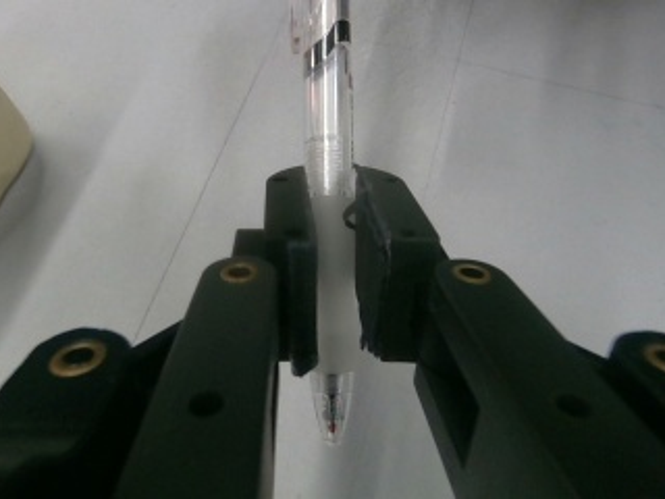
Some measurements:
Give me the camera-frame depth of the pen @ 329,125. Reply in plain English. As far as I can tell, the pen @ 329,125 is 10.4 cm from the camera.
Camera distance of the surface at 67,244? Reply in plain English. The distance between the lens and the surface at 67,244 is 17.8 cm.
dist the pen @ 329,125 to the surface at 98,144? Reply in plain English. The distance from the pen @ 329,125 to the surface at 98,144 is 14.2 cm.
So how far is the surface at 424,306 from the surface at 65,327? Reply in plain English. As the crow flies, the surface at 424,306 to the surface at 65,327 is 14.4 cm.
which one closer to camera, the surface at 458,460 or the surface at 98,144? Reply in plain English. Between the surface at 98,144 and the surface at 458,460, the nearer to the camera turns out to be the surface at 458,460.
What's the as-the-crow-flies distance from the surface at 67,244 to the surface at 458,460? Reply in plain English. Between the surface at 67,244 and the surface at 458,460, the distance is 17.1 cm.
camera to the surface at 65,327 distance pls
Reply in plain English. The distance from the camera to the surface at 65,327 is 16.5 cm.
